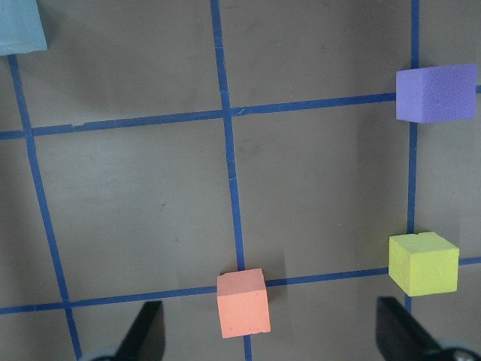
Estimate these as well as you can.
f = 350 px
Input: Determine whether the gripper is lined up with the orange block to a tolerance of 5cm. (yes/no)
Output: no
